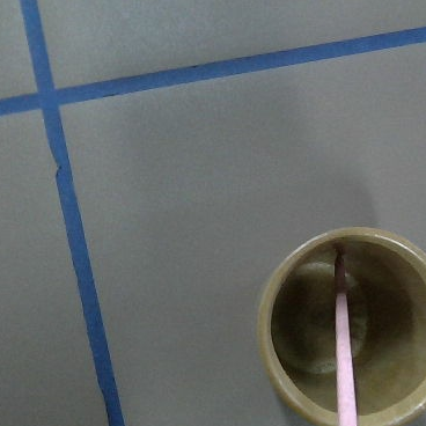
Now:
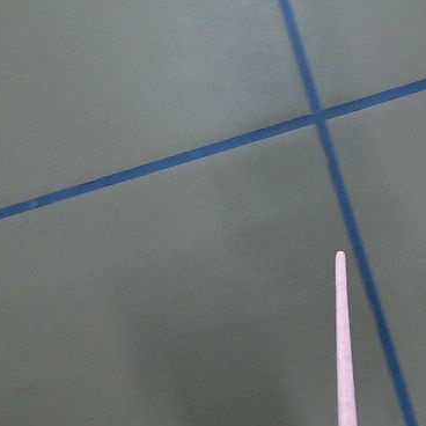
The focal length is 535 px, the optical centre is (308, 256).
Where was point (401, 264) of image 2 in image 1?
[151, 332]
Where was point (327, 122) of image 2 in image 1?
[55, 109]
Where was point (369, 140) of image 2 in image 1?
[119, 145]
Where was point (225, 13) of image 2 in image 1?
out of view
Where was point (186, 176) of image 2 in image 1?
out of view
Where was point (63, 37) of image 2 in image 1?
out of view
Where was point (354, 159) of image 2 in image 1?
[94, 170]
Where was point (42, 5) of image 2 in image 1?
out of view
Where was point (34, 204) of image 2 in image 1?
out of view
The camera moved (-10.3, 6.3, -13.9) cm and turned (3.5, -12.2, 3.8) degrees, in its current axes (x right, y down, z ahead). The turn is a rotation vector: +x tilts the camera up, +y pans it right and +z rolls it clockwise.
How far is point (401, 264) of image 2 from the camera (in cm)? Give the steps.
Match in image 1: (151, 332)
Lens distortion: small
Without the rotation = (151, 332) rotated by (-3.5, 12.2, -3.8) degrees = (274, 369)
Shift in x = 274 - 401 = -127 px
Pixels from centre = 274 - 308 = -34 px
Depth = (focal length * move right - pixels from centre * move ahead) / shift = (535 * (-10.3) - (-34) * (-13.9)) / (-127) = (-5510.5 - 472.6) / (-127) = -5983.1 / (-127) = 47.1 cm
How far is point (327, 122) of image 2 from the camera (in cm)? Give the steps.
Match in image 1: (55, 109)
Lens distortion: small
Without the rotation = (55, 109) rotated by (-3.5, 12.2, -3.8) degrees = (179, 165)
Shift in x = 179 - 327 = -148 px
Pixels from centre = 179 - 308 = -129 px
Depth = (focal length * move right - pixels from centre * move ahead) / shift = (535 * (-10.3) - (-129) * (-13.9)) / (-148) = (-5510.5 - 1793.1) / (-148) = -7303.6 / (-148) = 49.3 cm
